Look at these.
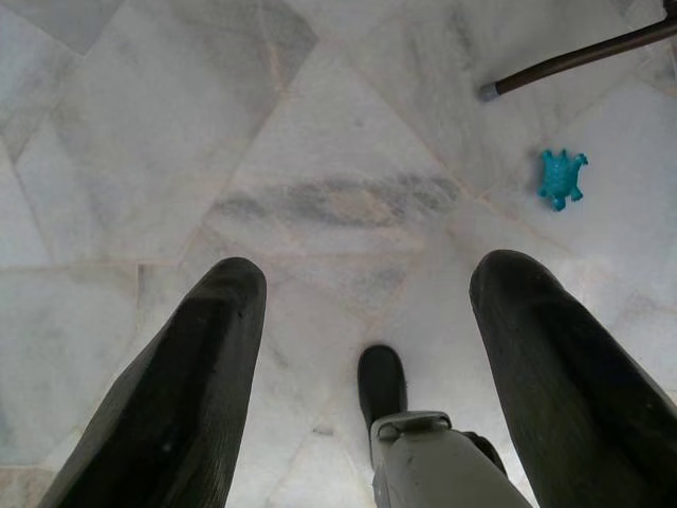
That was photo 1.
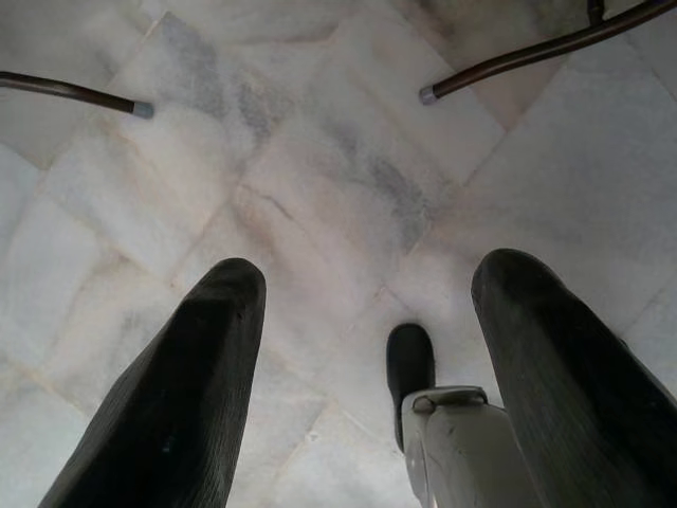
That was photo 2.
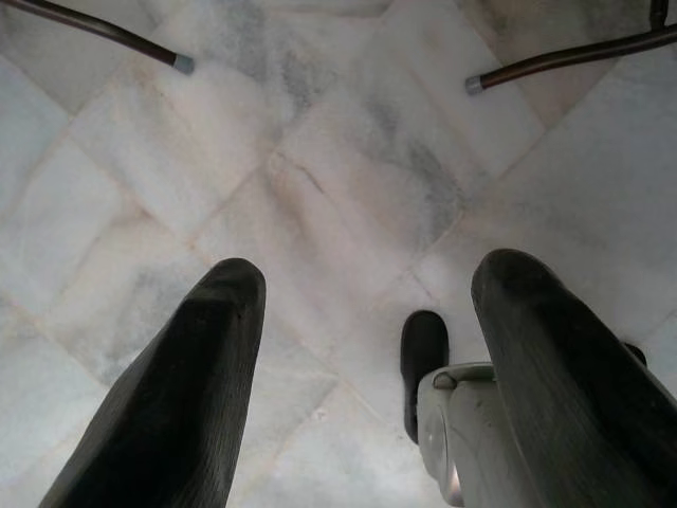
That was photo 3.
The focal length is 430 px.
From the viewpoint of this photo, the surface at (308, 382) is 63.9 cm away.
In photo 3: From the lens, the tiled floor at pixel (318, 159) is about 65.0 cm away.
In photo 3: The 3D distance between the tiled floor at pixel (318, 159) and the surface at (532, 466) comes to 60.9 cm.
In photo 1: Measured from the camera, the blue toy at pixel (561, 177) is 63.3 cm away.
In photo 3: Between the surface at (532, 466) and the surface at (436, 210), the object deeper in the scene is the surface at (436, 210).
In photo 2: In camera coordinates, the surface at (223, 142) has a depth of 66.9 cm.
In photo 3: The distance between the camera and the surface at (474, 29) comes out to 64.6 cm.
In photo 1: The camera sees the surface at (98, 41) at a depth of 70.5 cm.
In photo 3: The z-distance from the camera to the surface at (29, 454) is 66.2 cm.
